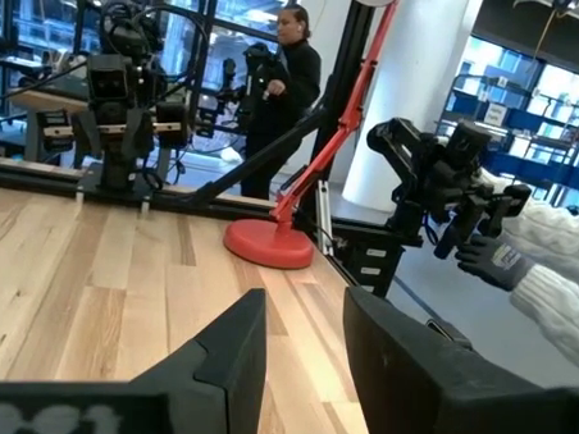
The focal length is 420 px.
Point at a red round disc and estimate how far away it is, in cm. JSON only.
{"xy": [278, 249], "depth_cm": 63.6}
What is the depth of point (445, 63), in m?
3.775
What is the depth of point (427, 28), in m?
3.625
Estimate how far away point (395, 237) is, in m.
0.908
